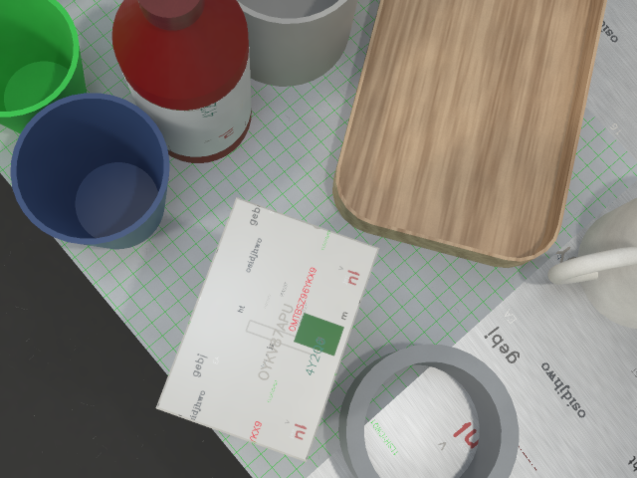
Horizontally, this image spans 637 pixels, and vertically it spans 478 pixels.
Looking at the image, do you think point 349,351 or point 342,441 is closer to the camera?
point 342,441

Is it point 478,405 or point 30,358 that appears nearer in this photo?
point 478,405

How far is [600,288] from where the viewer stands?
0.501 metres

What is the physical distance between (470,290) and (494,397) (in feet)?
0.267

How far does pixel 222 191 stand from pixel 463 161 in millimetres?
154

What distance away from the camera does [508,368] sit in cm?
51.4

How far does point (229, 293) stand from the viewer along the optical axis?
0.340m

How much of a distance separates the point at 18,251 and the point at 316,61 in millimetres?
794

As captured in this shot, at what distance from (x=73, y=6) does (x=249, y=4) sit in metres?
0.113

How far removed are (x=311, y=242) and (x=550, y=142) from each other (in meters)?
0.255

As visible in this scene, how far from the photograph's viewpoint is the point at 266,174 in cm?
52.6

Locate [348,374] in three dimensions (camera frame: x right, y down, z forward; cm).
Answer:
(1.8, 8.3, 50.7)

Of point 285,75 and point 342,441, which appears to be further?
point 285,75

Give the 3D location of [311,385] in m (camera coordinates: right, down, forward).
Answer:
(-0.003, 0.059, 0.335)

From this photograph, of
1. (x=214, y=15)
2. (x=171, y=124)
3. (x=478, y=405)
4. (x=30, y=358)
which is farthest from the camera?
(x=30, y=358)

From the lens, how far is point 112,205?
1.681 ft

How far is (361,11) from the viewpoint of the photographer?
55.1 cm

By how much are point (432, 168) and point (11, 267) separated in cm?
81.4

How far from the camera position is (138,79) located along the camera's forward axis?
1.337 feet

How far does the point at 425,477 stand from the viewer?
499mm

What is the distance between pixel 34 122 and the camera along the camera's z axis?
0.436 metres

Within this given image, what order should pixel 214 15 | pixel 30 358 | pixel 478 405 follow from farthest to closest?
pixel 30 358
pixel 478 405
pixel 214 15

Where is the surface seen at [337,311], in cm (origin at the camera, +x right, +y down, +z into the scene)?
(0.8, 3.0, 34.2)
